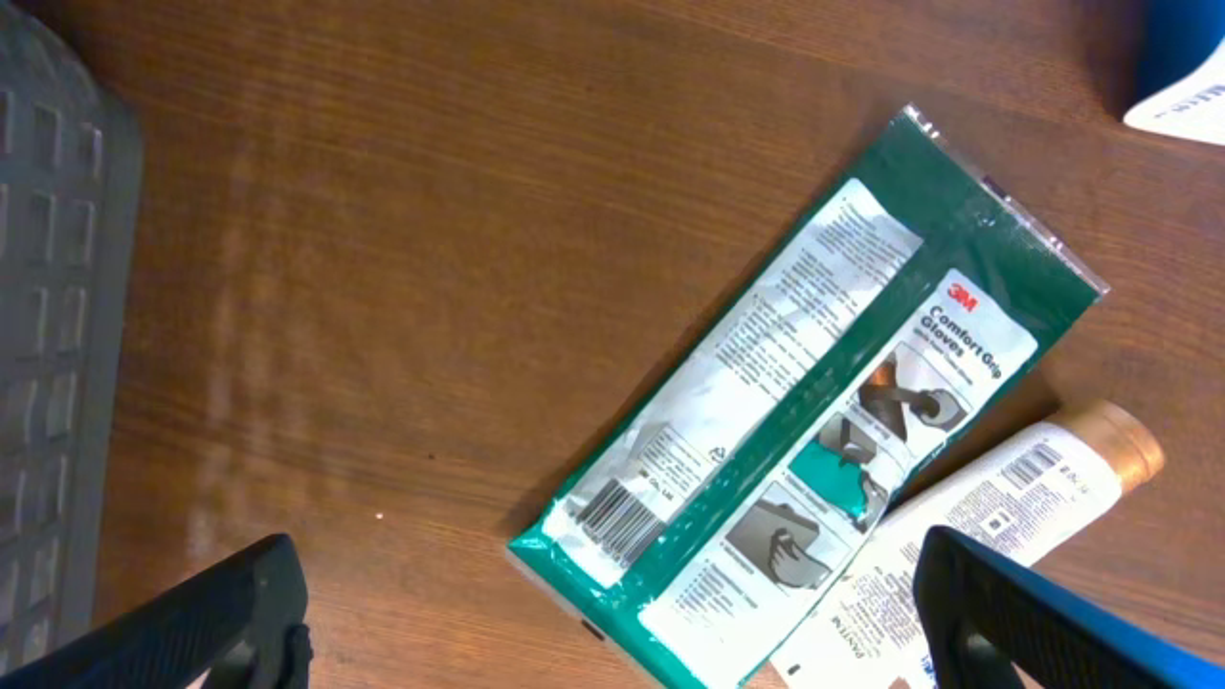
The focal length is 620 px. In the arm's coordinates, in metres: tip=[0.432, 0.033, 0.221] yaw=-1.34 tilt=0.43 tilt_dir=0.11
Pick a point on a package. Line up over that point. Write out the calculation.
Package: pixel (915, 293)
Going straight down, the gripper lands at: (590, 394)
Error right in the picture ≈ 0.168 m
Error up in the picture ≈ 0.054 m
Picture right, in the arm's axes = (cos(yaw), sin(yaw)) = (cos(-1.34), sin(-1.34)) = (0.229, -0.973)
Picture up, in the arm's axes = (-sin(yaw), cos(yaw)) = (0.973, 0.229)
Move = error right * picture right + error up * picture up = 0.168 * (0.229, -0.973) + 0.054 * (0.973, 0.229) = (0.091, -0.151) m
Target = tip + move = (0.432, 0.033) + (0.091, -0.151) = (0.523, -0.118) m
Length of the move = sqrt(0.091^2 + (-0.151)^2) = 0.176 m
Lined up already (within 0.02 m)? 0.176 >= 0.02, so no
